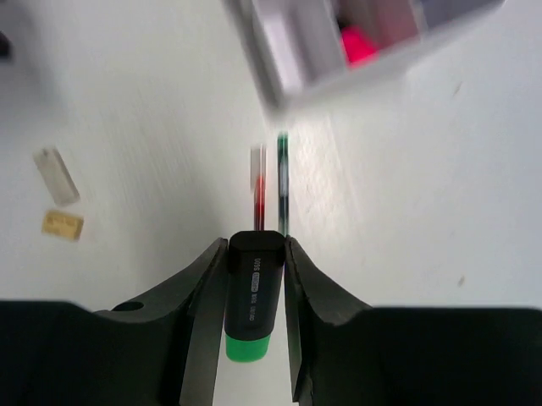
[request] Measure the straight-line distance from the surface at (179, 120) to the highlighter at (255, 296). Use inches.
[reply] 9.6
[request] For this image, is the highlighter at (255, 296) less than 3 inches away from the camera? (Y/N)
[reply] N
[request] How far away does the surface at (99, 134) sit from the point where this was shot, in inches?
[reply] 13.1
